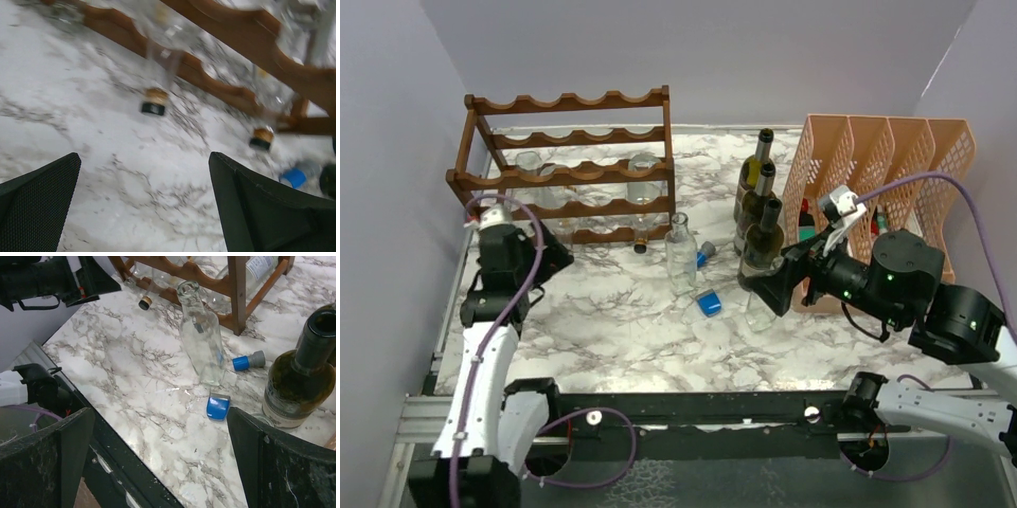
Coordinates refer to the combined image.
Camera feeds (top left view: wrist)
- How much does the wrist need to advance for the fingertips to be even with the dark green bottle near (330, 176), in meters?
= 0.115
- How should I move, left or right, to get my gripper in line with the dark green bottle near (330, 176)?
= right
